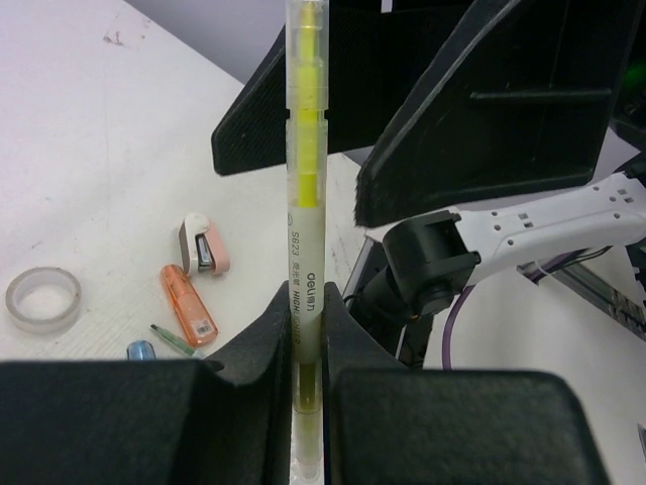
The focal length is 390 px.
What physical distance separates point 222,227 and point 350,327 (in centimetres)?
37.2

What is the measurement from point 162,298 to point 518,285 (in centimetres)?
56.4

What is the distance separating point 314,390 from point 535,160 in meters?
0.094

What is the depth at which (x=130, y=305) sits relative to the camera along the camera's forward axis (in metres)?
0.351

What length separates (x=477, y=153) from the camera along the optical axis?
96 mm

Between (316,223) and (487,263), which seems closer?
(316,223)

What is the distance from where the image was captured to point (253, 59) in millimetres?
635

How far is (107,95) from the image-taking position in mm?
477

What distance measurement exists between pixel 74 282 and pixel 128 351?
73 mm

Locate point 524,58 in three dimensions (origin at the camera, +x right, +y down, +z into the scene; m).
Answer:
(0.048, -0.046, 0.097)

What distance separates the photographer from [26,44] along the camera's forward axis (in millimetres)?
461

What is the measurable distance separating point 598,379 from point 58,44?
0.911 m

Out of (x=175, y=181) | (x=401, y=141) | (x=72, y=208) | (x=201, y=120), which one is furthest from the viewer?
(x=201, y=120)

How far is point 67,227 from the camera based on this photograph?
0.363m

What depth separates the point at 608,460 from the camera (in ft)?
1.739

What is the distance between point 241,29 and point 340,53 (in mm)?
568

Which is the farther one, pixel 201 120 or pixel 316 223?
pixel 201 120

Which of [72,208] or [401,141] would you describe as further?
[72,208]

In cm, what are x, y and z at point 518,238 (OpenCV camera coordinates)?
(17.9, -0.6, 37.1)

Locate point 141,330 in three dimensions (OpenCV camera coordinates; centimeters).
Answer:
(-16.5, 7.5, 34.4)

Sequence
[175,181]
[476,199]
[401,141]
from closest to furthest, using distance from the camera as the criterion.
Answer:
[401,141]
[476,199]
[175,181]

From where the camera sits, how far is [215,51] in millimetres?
646

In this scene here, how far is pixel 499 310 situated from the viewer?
59.9cm
